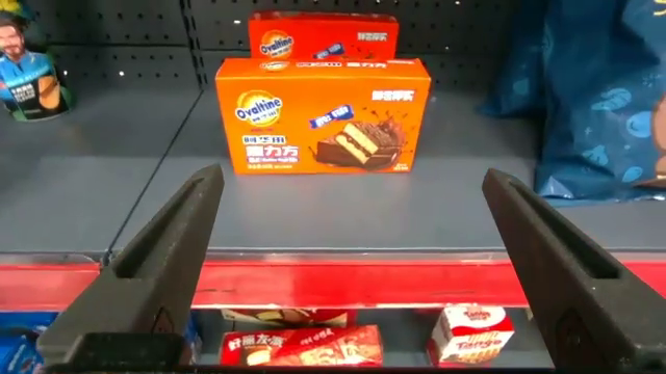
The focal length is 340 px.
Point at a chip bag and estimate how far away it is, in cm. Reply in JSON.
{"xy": [602, 164], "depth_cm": 29.8}
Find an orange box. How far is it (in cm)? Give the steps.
Position in the image: (323, 115)
Endpoints: (222, 115), (421, 115)
Apparent size = 421 − 222 = 199 px
Actual size ≈ 18.0 cm
Distance = focal length × actual size / apparent size = 340 × 18.0 / 199 = 30.8 cm
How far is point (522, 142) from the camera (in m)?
0.413
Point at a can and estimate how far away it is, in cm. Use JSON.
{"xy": [35, 95], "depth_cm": 38.1}
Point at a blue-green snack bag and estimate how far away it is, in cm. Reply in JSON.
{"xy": [514, 100], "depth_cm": 45.8}
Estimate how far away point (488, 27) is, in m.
0.461
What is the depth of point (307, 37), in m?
0.408
